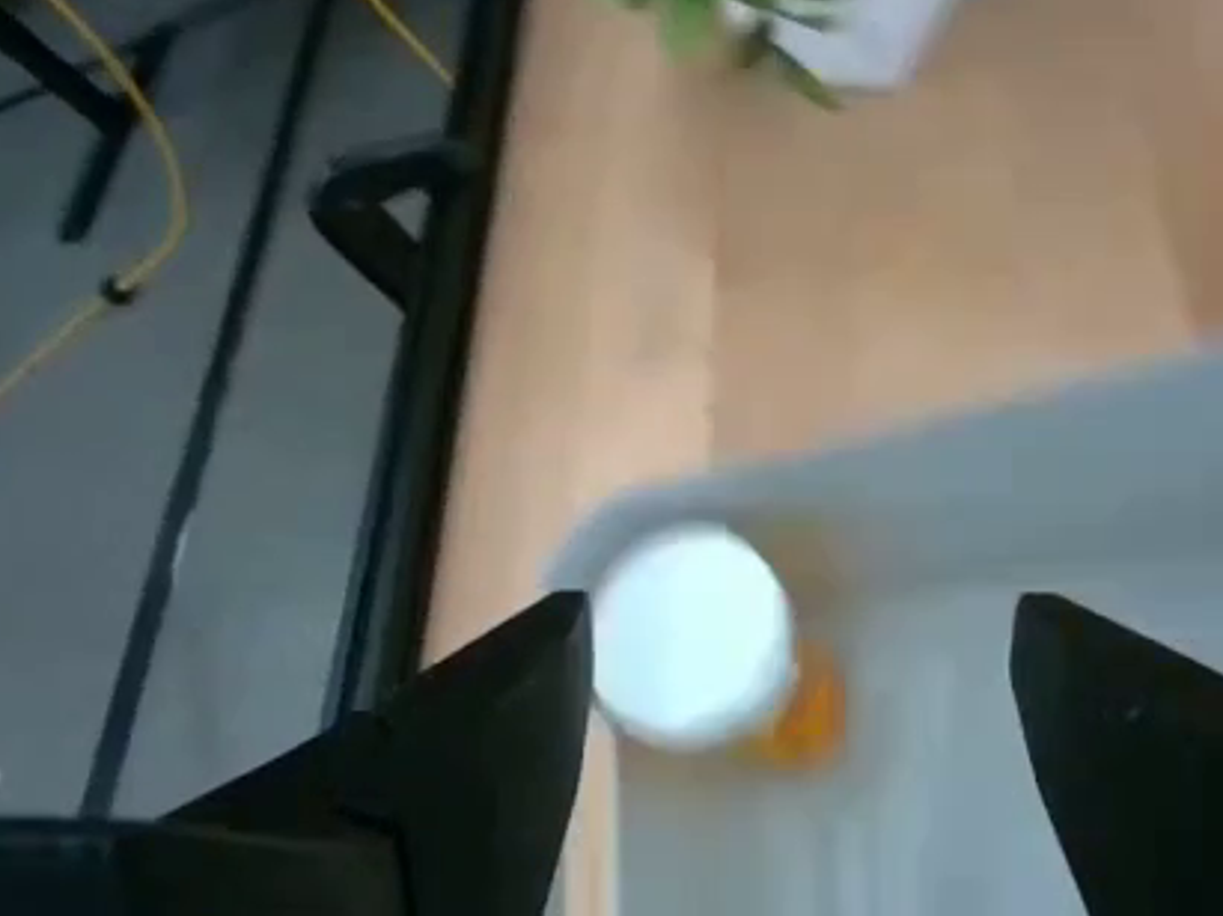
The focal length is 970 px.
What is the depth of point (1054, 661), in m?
0.09
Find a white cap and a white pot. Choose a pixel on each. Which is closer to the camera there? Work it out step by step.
White cap: at (694, 670), depth ≈ 20.1 cm
White pot: at (894, 4), depth ≈ 29.6 cm
Comparison: 20.1 < 29.6
Closer: white cap
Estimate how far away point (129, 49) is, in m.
2.57
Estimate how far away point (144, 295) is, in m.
2.03
